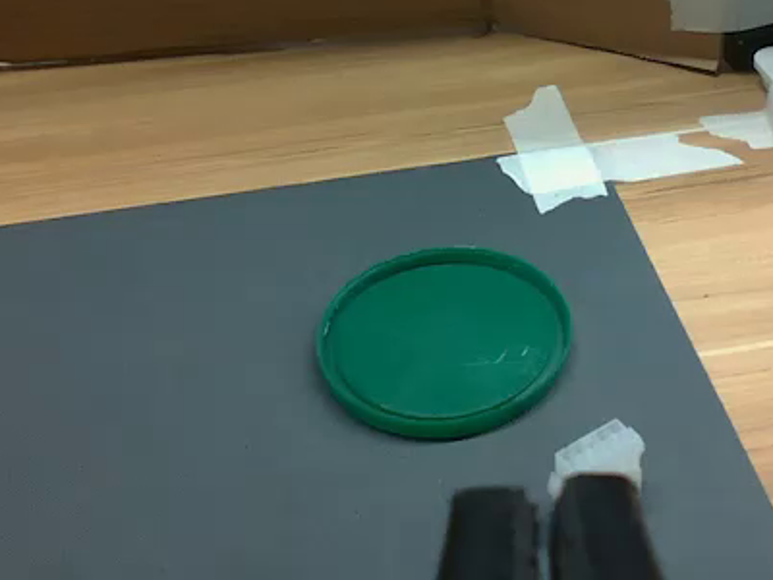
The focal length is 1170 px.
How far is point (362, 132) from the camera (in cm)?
52.3
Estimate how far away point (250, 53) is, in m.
0.595
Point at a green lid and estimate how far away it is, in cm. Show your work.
Location: (443, 343)
Opposite edges: (317, 343), (569, 343)
Size in pixels = 569 - 317 = 252 px
Physical size ≈ 8.4 cm
Distance = focal length · physical size / size in pixels = 1170 · 8.4 / 252 = 39.0 cm
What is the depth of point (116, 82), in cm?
57.3
